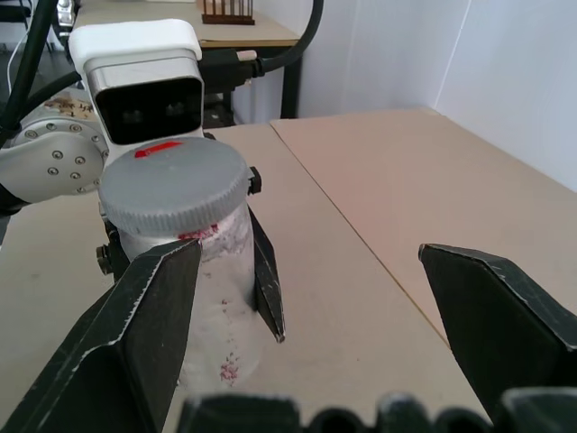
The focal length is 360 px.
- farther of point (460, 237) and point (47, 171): Point (460, 237).
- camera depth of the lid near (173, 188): 11 centimeters.
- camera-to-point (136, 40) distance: 13 centimeters.
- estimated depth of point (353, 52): 101 centimeters.
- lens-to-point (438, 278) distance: 9 centimeters.
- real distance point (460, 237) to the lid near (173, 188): 42 centimeters.
